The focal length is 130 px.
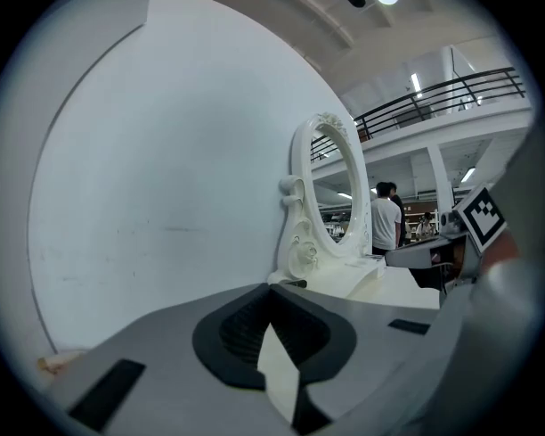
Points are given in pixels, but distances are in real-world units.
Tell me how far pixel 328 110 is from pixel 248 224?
904mm

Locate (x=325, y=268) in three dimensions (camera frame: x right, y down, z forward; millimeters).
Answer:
(196, 187, 463)

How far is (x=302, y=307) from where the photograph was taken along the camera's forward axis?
0.215ft

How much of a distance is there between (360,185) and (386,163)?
9.986 feet

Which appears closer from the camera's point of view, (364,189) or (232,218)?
(232,218)

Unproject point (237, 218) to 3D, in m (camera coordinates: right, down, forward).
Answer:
(-0.090, 0.000, 0.334)

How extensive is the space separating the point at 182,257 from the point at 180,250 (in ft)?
0.05

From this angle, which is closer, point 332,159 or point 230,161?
point 230,161

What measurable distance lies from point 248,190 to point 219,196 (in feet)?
0.26

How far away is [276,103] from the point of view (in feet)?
1.43

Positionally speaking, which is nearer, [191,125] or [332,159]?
[191,125]

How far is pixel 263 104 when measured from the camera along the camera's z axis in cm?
39.9

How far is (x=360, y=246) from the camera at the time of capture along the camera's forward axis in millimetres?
646

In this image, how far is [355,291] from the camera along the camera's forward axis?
0.45 meters

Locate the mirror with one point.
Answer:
[335,195]

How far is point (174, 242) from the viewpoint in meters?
0.24

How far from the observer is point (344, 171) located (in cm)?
314.3

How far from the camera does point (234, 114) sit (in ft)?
1.10
